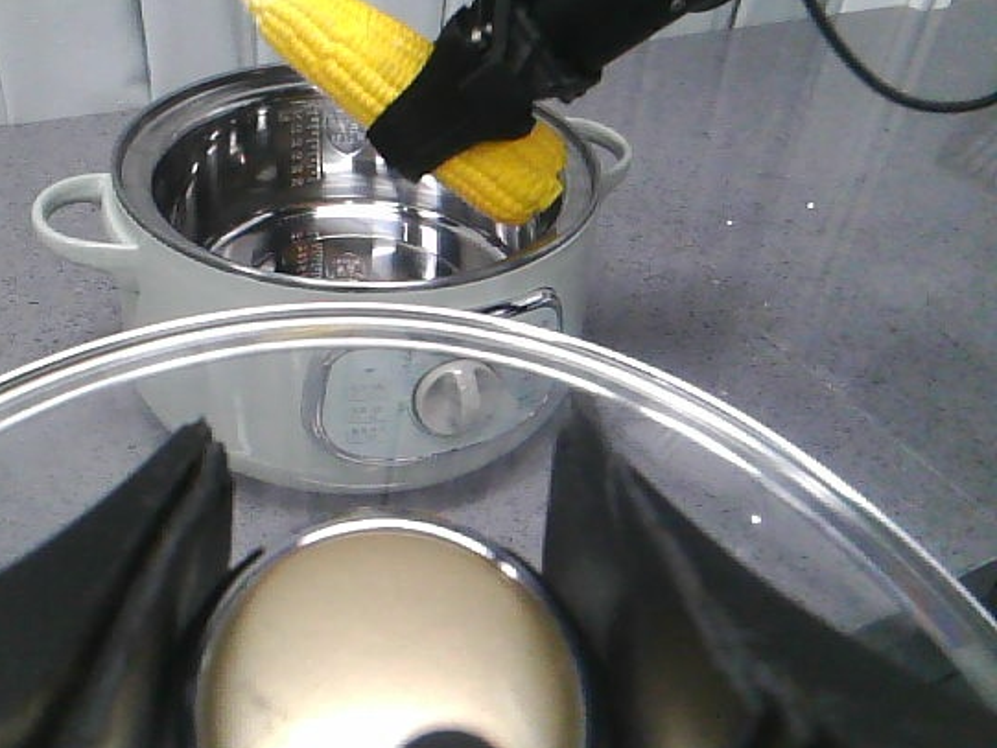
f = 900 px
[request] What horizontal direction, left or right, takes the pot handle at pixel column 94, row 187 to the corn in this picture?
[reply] Right.
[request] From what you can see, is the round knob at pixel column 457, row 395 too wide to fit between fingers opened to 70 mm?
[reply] Nope.
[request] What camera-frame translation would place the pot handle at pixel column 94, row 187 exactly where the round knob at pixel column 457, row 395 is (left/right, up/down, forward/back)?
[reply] Right: 171 mm / down: 93 mm / back: 62 mm.
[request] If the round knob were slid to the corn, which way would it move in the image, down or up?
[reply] Up.
